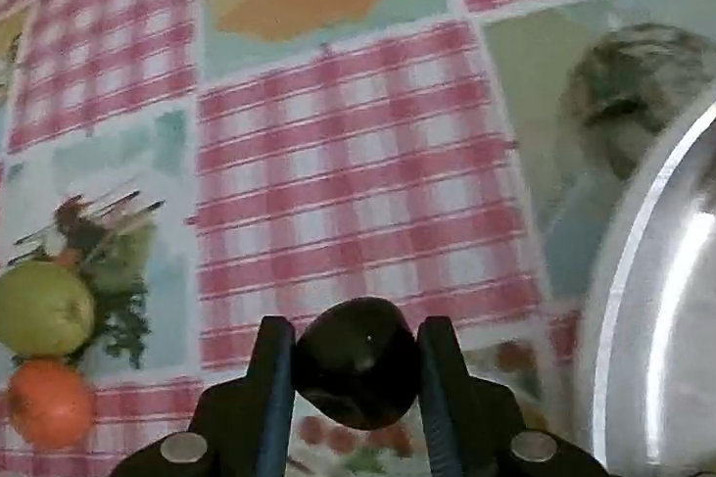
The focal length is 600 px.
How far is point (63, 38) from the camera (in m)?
0.311
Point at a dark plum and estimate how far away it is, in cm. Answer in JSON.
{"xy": [355, 375], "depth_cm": 10.9}
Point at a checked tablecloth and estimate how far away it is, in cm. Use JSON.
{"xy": [353, 135], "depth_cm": 23.2}
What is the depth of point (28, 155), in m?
0.285
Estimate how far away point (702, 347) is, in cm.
16.2
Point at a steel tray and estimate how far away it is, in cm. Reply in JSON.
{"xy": [666, 214], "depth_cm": 16.3}
